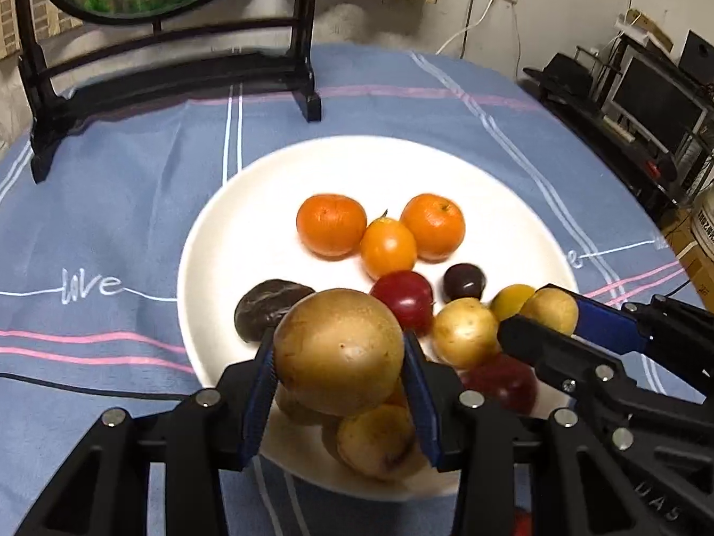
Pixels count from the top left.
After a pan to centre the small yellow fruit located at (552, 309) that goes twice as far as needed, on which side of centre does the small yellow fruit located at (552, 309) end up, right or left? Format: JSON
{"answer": "left"}
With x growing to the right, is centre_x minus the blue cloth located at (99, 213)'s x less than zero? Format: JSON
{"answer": "no"}
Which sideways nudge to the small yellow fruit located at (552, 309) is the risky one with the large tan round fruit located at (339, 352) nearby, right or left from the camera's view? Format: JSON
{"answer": "left"}
